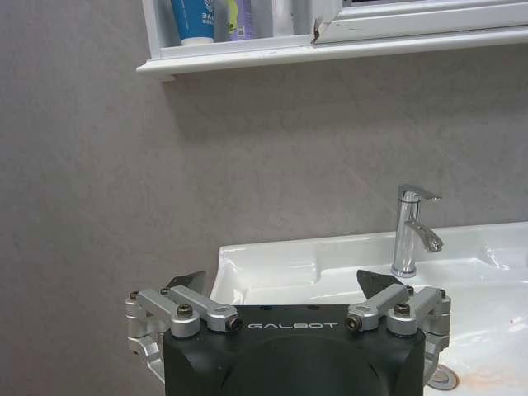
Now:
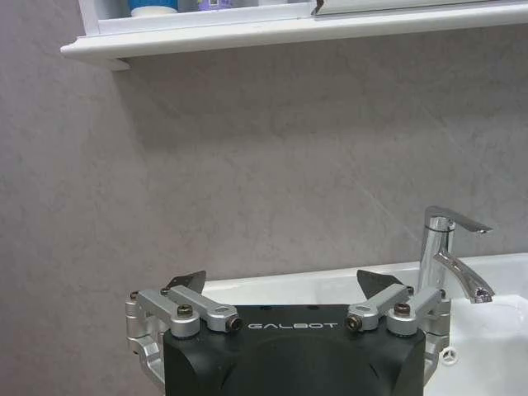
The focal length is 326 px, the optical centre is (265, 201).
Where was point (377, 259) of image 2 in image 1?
[364, 228]
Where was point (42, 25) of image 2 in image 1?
[112, 49]
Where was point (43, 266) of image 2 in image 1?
[103, 232]
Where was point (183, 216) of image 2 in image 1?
[212, 193]
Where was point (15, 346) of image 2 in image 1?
[78, 297]
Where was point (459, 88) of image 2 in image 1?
[427, 94]
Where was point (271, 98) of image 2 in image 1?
[281, 102]
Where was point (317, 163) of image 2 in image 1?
[316, 152]
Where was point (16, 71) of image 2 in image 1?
[91, 82]
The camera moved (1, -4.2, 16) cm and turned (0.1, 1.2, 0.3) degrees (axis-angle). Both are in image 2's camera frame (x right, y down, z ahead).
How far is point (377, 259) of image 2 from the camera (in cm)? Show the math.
Same point in image 1: (364, 228)
Lens distortion: small
Without the rotation = (364, 228) rotated by (-0.1, -1.2, -0.3) degrees = (357, 228)
Parallax in y = 228 - 259 = -31 px
Pixels from centre = 228 - 201 = 27 px
Depth = (focal length * move down - pixels from centre * move ahead) / parallax = (326 * (-4.2) - 27 * 16) / (-31) = (-1369.2 - 432) / (-31) = -1801.2 / (-31) = 58.1 cm
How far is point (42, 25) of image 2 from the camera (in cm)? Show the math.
Same point in image 1: (112, 49)
Lens distortion: small
Without the rotation = (112, 49) rotated by (-0.1, -1.2, -0.3) degrees = (103, 49)
Parallax in x = 103 - 42 = 61 px
Pixels from centre = 103 - 265 = -162 px
Depth = (focal length * move right - pixels from centre * move ahead) / parallax = (326 * 1 - (-162) * 16) / 61 = (326 - (-2592)) / 61 = 2918 / 61 = 47.8 cm
